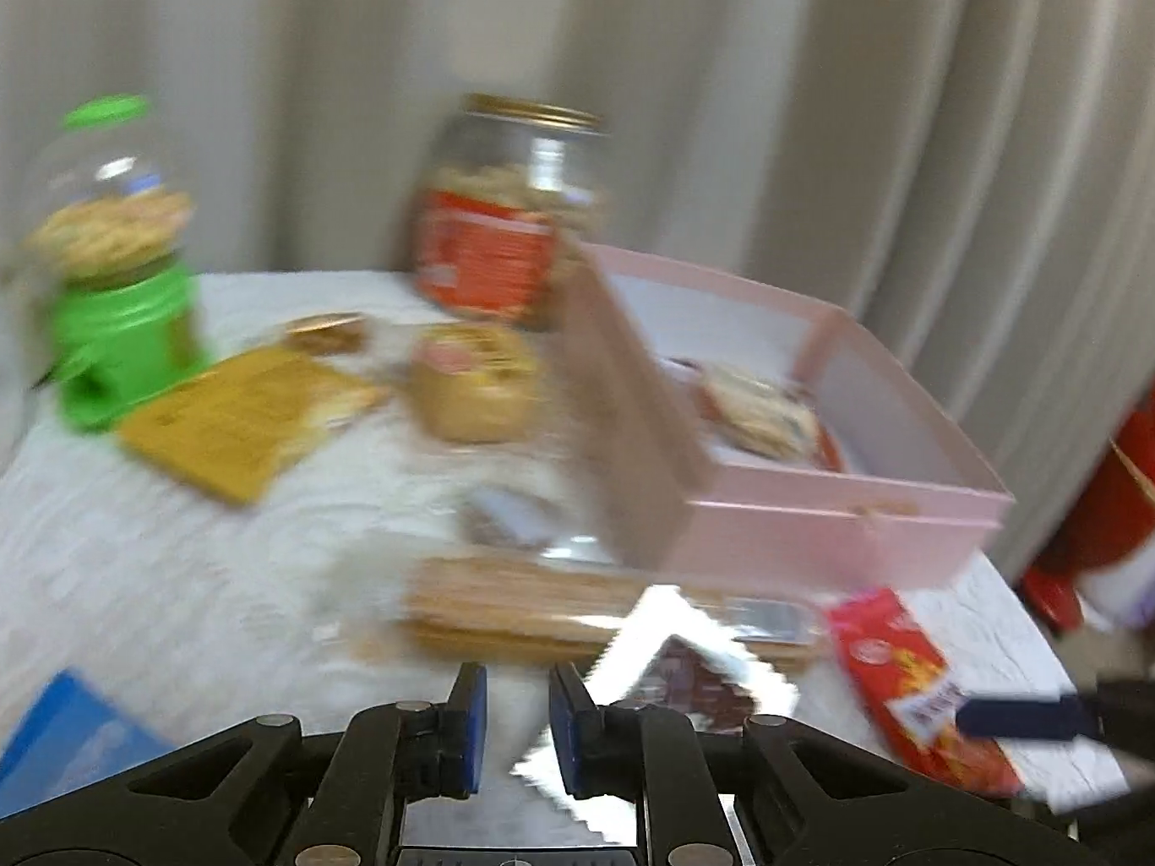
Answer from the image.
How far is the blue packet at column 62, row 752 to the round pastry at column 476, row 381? Around 21.5 cm.
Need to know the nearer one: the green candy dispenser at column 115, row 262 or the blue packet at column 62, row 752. The nearer one is the blue packet.
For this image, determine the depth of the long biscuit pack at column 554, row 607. About 19.3 cm from the camera.
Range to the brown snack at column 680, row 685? It's roughly 18.3 cm from the lens.
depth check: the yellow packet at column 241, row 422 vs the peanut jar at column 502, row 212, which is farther The peanut jar, by depth.
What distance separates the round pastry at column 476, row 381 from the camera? About 27.1 cm from the camera.
